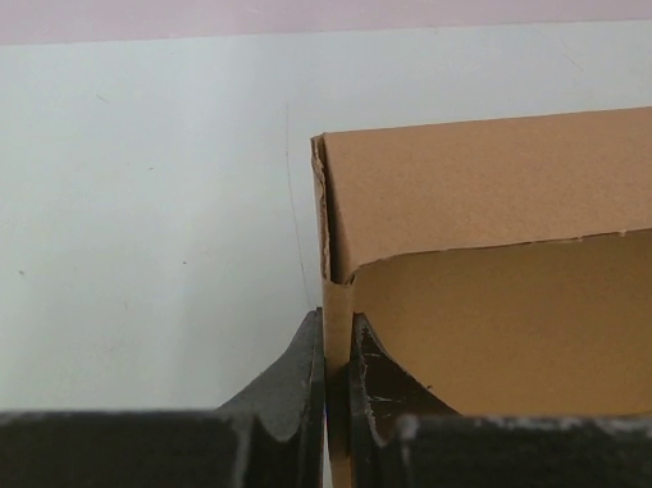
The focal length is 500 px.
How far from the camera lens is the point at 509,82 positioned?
16.50 inches

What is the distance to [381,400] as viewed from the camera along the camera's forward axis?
83 millimetres

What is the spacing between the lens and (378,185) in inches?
4.60

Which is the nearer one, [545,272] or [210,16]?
[545,272]

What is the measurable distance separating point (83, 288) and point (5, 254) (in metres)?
0.062

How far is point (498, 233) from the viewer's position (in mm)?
104

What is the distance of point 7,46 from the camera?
1.460 feet

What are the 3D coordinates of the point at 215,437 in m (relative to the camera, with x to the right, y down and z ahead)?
(-0.007, 0.013, 0.033)

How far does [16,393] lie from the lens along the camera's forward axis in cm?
27.0

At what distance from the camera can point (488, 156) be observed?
124mm

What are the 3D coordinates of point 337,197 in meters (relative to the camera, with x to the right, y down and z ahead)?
(0.003, -0.010, 0.114)

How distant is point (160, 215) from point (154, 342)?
0.093 m

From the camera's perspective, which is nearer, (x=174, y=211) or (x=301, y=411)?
(x=301, y=411)

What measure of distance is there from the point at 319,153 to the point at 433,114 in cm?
29.0

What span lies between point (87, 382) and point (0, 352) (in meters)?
0.056

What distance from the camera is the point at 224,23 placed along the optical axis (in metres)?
0.448

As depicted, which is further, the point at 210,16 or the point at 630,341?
the point at 210,16

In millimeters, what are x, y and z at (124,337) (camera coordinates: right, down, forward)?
(-115, 54, 289)

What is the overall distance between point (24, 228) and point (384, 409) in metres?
0.330

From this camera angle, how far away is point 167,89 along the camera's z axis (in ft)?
1.356

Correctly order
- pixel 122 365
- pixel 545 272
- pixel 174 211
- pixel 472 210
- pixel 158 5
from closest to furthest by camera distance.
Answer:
pixel 472 210 → pixel 545 272 → pixel 122 365 → pixel 174 211 → pixel 158 5

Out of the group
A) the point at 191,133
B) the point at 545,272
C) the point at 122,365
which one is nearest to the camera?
the point at 545,272

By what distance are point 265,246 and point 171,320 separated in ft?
0.244
